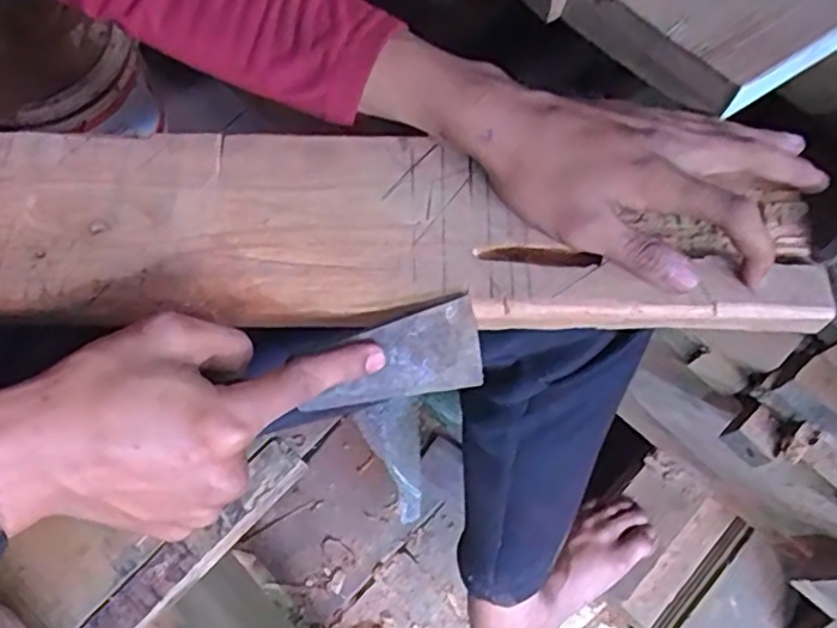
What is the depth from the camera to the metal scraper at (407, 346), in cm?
35.9
